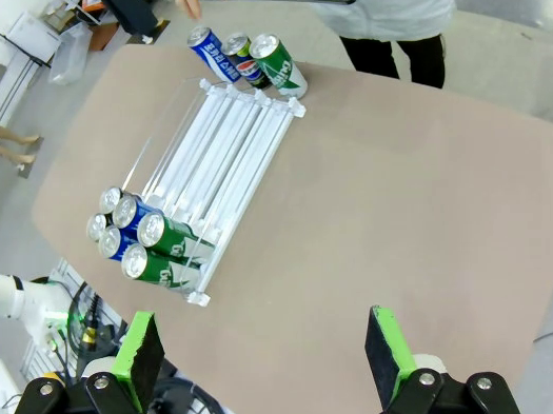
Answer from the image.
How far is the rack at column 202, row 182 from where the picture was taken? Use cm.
69.8cm.
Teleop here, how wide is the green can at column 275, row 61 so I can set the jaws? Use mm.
48mm.
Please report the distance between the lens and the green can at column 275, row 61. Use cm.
58.3cm.
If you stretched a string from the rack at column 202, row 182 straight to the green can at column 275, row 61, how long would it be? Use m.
0.257m.
